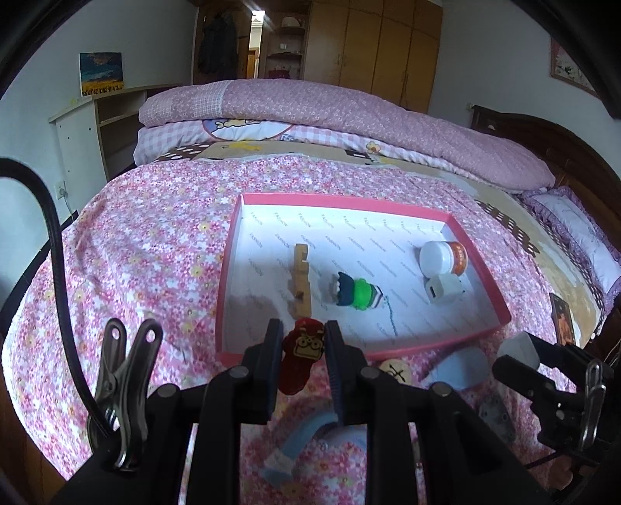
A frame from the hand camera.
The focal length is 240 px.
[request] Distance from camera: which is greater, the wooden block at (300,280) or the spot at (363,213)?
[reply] My answer is the spot at (363,213).
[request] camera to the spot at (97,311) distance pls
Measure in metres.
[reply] It's about 0.155m away.
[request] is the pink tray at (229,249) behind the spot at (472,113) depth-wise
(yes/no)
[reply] no
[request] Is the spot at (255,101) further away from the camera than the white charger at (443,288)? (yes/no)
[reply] yes
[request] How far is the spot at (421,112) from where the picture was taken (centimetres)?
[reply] That's 225.5cm.
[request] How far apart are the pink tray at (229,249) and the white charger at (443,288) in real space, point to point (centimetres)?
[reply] About 19.9cm, straight-line.
